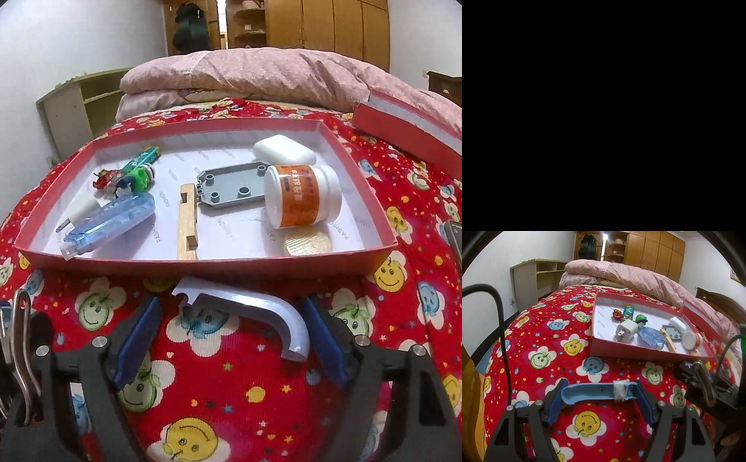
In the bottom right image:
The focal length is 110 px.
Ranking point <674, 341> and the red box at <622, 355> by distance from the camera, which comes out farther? point <674, 341>
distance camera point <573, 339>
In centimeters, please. 16.4 cm
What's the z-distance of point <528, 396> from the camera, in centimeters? 9.7 cm
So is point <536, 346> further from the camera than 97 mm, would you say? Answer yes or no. yes
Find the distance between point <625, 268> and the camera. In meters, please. 0.624 m
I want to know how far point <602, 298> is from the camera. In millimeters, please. 243 mm
